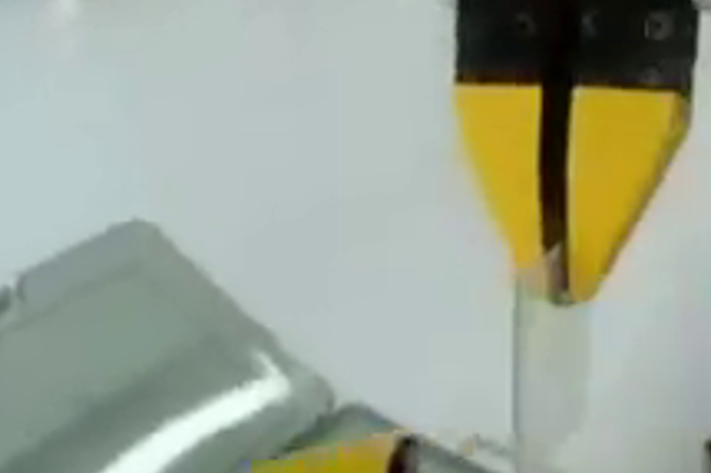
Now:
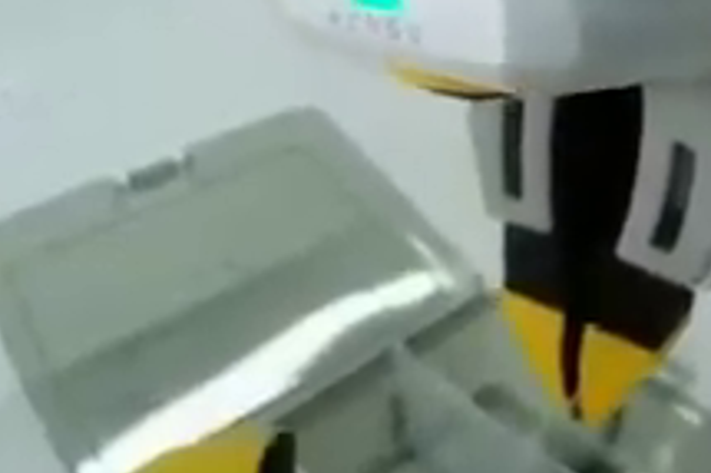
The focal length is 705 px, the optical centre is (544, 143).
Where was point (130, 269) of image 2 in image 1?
out of view
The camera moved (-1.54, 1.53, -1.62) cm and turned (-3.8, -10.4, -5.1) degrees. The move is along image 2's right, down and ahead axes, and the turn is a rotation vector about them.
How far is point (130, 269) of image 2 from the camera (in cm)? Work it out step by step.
Same point in image 1: out of view, so can't triangulate
Depth ≈ 21.7 cm
